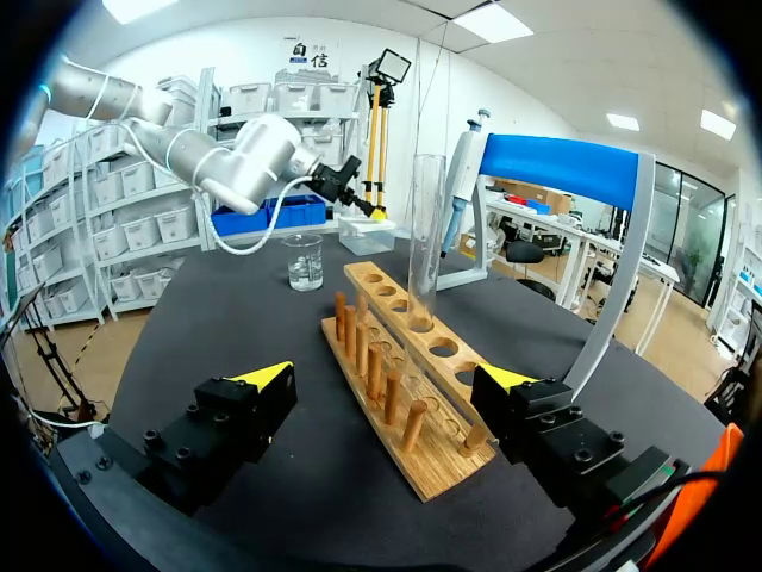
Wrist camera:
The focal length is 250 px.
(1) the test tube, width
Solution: 2.0 centimeters
